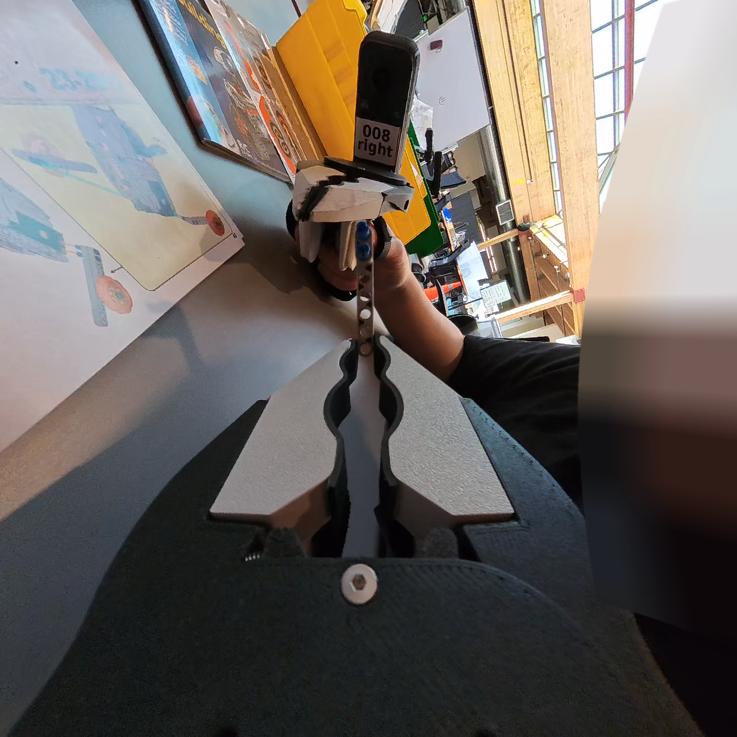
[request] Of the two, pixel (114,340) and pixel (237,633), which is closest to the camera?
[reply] Pixel (237,633).
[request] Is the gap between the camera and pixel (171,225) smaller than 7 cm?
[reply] No.
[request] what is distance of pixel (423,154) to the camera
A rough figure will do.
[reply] 131 cm.
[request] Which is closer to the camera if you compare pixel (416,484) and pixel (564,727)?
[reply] Pixel (564,727).
